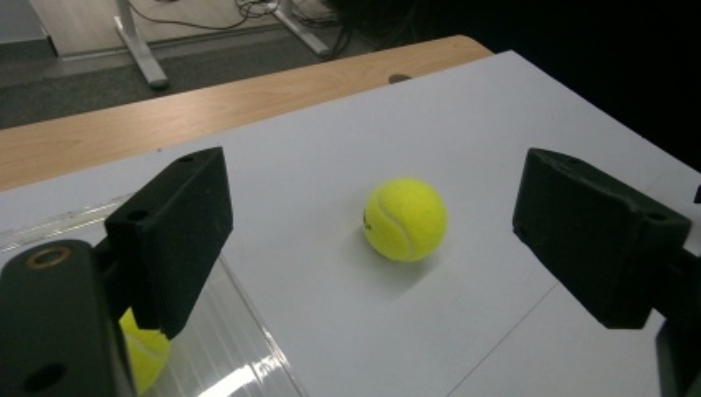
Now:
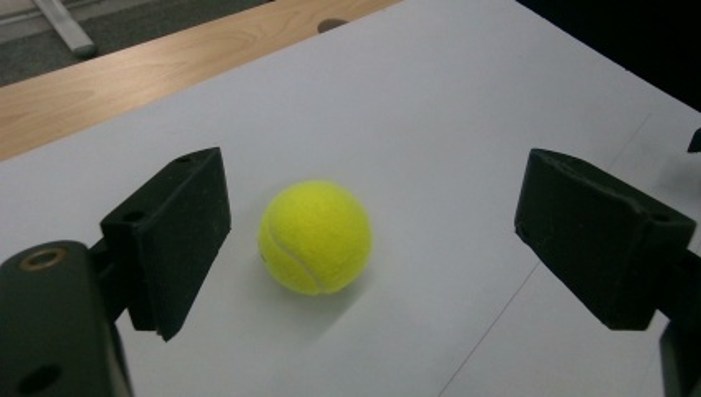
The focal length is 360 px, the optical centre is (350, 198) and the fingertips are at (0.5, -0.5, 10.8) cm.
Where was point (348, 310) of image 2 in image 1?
[420, 281]
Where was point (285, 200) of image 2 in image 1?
[390, 186]
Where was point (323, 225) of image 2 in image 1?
[420, 203]
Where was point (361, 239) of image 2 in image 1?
[443, 218]
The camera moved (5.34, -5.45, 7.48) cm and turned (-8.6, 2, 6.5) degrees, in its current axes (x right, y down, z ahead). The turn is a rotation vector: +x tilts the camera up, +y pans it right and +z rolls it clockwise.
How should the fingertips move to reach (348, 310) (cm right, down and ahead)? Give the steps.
In image 1: (420, 281)
Lens distortion: small
With the camera's turn undone = (420, 281) rotated by (8.6, -2, -6.5) degrees = (411, 218)
Parallax in y = 218 - 310 = -92 px
Pixels from centre = 218 - 198 = 20 px
Depth = (focal length * move down - pixels from centre * move ahead) / parallax = (360 * (-5.45) - 20 * 7.48) / (-92) = (-1962 - 149.6) / (-92) = -2111.6 / (-92) = 23.0 cm
Right of the camera = (x - centre x) * depth / focal length = (348 - 350) * 23.0 / 360 = -0.1 cm
Down from the camera = (y - centre y) * depth / focal length = (310 - 198) * 23.0 / 360 = 7.2 cm
From the fingertips = (right, down, depth) - fingertips = (-0.1, 7.2, 23.0) - (0.5, -0.5, 10.8) = (-0.6, 7.7, 12.2) cm
Between the fingers? no
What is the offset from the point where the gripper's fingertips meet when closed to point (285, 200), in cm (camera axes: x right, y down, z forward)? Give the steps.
In image 1: (390, 186)
Lens distortion: small
With the camera's turn undone = (390, 186) rotated by (8.6, -2, -6.5) degrees = (373, 128)
Parallax in x = 373 - 285 = 88 px
Pixels from centre = 373 - 350 = 23 px
Depth = (focal length * move right - pixels from centre * move ahead) / parallax = (360 * 5.34 - 23 * 7.48) / 88 = (1922.4 - 172.04) / 88 = 1750.36 / 88 = 19.9 cm
Right of the camera = (x - centre x) * depth / focal length = (285 - 350) * 19.9 / 360 = -3.6 cm
Down from the camera = (y - centre y) * depth / focal length = (200 - 198) * 19.9 / 360 = 0.1 cm
From the fingertips = (right, down, depth) - fingertips = (-3.6, 0.1, 19.9) - (0.5, -0.5, 10.8) = (-4.1, 0.6, 9.1) cm
Between the fingers? no
